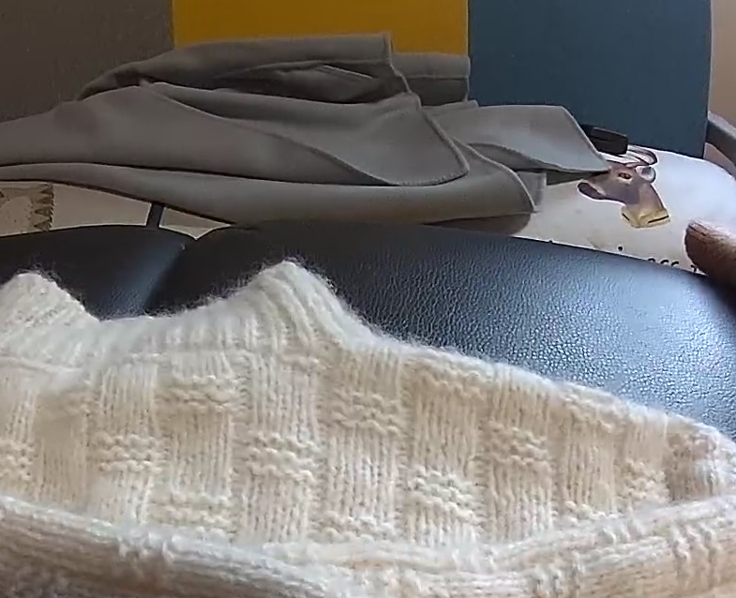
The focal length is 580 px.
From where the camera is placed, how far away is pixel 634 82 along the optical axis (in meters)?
0.72

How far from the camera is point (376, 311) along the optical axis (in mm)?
222

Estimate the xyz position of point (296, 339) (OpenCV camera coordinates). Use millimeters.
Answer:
(-20, 12, 164)

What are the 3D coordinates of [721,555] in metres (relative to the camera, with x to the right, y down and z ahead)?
(0.087, 0.052, 0.108)

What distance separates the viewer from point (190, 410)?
0.464 ft

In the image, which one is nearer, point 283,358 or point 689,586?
point 689,586

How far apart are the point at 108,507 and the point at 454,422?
89 mm

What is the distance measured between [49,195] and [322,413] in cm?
52.0

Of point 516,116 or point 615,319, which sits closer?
point 615,319

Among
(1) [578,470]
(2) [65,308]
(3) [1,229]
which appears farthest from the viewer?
(3) [1,229]

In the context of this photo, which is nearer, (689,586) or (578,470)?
(689,586)

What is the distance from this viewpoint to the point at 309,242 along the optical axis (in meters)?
0.27

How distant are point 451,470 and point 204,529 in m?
0.06

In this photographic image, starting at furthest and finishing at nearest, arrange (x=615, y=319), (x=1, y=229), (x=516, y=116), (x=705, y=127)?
1. (x=705, y=127)
2. (x=516, y=116)
3. (x=1, y=229)
4. (x=615, y=319)

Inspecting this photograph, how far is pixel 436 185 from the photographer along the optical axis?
0.52m

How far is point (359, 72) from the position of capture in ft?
2.03

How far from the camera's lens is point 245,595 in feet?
0.29

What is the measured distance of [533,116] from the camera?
0.61 metres

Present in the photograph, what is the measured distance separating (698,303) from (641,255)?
0.940 feet

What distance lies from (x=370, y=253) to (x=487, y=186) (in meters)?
0.27

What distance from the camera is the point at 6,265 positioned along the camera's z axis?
0.845 ft

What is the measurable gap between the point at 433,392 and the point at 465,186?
379 mm

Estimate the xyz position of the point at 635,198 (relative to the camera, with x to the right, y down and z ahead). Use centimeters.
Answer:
(28.4, -12.2, 56.5)
